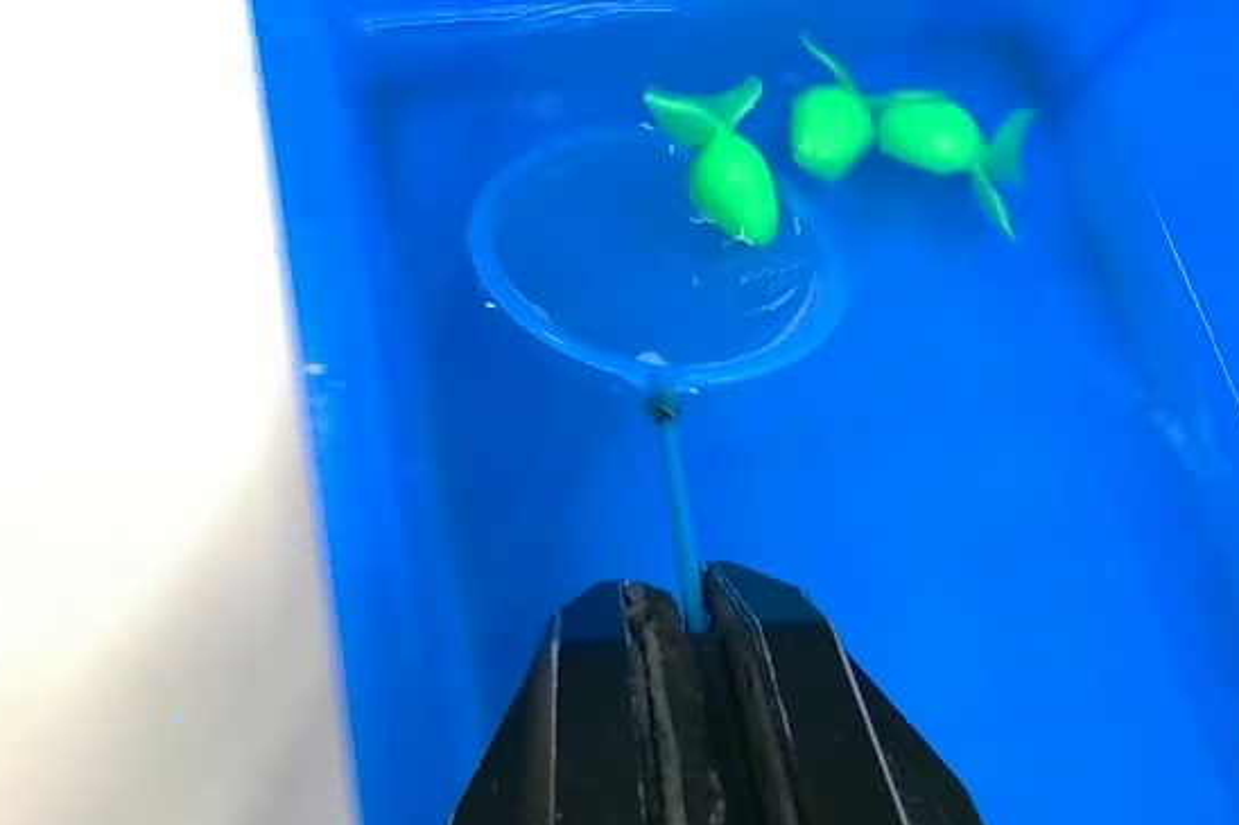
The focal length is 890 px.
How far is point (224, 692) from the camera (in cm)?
16.8
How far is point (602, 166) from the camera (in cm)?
18.0
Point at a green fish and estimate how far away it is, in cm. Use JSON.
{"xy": [830, 129], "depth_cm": 18.1}
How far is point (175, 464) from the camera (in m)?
0.180
